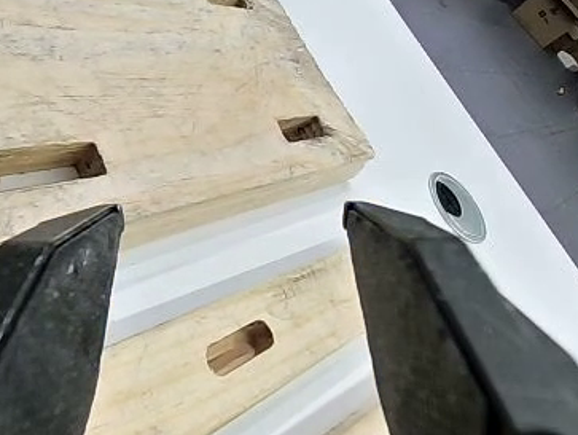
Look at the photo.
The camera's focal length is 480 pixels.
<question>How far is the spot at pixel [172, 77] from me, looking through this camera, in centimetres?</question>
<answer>Roughly 19.7 centimetres from the viewpoint.</answer>
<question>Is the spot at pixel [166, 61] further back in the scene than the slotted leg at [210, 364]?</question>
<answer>Yes</answer>
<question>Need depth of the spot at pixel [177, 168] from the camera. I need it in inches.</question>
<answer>It's roughly 6.9 inches from the lens.</answer>
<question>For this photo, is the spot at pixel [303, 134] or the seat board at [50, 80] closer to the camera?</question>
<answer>The seat board at [50, 80] is in front.</answer>
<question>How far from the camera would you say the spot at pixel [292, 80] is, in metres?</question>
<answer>Looks like 0.256 metres.</answer>
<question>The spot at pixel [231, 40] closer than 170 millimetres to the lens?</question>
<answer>No</answer>
